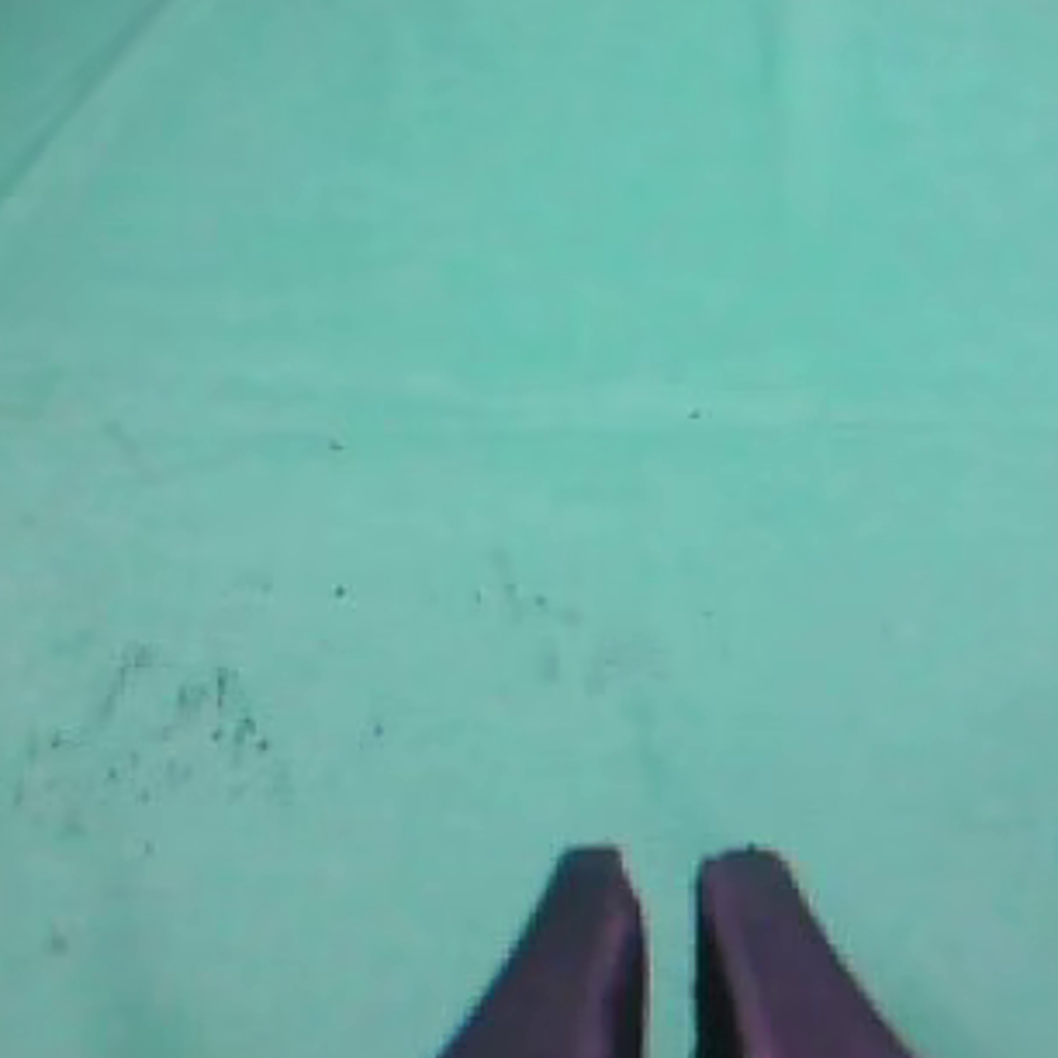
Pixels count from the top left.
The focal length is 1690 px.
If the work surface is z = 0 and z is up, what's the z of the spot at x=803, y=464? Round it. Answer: Its height is 0 inches.
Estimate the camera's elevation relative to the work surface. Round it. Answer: It's 9 inches up.
